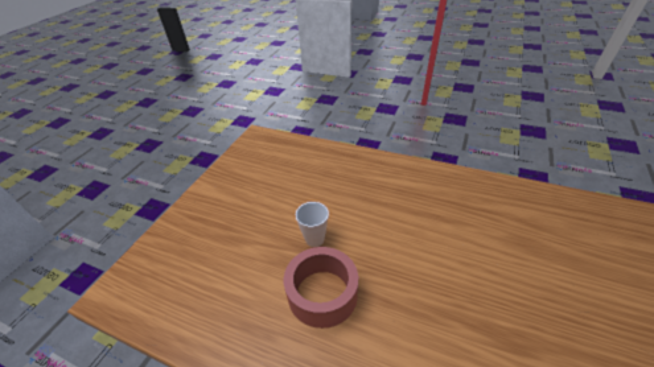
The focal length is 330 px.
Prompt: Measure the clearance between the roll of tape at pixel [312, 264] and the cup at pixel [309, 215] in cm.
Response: 2.9

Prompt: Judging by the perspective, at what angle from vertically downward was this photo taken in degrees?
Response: 48

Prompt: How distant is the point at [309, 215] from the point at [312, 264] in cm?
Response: 8.8

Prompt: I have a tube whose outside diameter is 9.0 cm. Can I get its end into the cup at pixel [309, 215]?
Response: No

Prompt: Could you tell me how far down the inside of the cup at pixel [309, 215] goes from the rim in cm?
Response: 5.8

